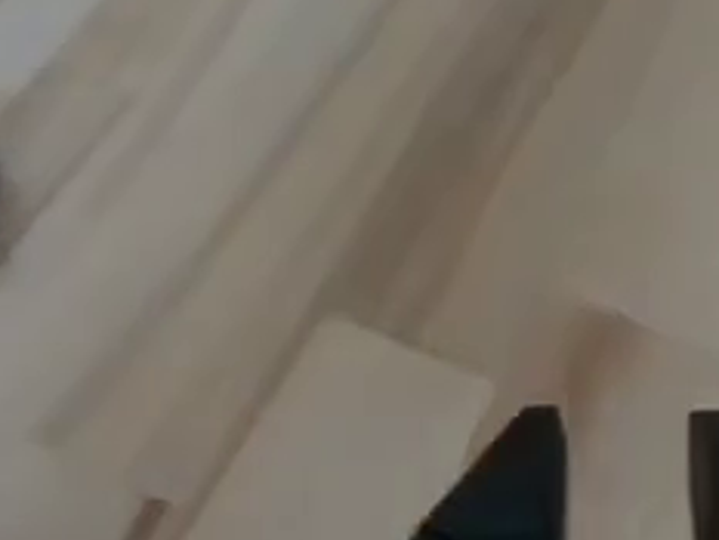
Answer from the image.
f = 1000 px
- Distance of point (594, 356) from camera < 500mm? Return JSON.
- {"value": true}
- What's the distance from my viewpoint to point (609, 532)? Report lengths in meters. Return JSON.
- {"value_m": 0.196}
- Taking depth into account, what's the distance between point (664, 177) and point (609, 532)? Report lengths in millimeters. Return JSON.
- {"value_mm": 87}
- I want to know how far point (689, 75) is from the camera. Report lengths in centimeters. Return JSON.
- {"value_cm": 24.5}
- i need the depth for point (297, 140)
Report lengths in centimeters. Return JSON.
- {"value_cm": 25.1}
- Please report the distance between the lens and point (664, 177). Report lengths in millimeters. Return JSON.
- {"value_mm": 232}
